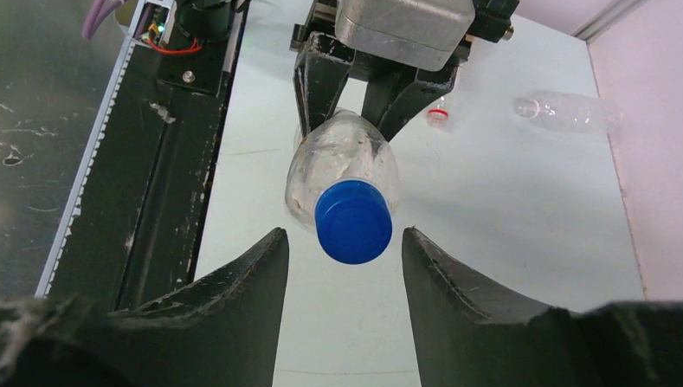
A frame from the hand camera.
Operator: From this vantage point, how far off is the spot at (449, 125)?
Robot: 58.9 cm
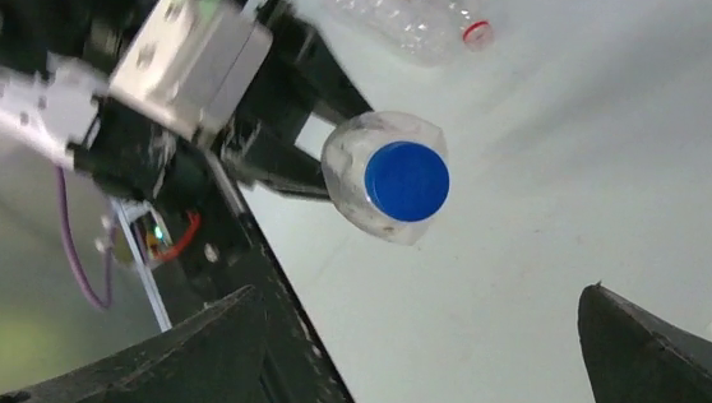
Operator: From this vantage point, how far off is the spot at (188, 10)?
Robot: 20.4 cm
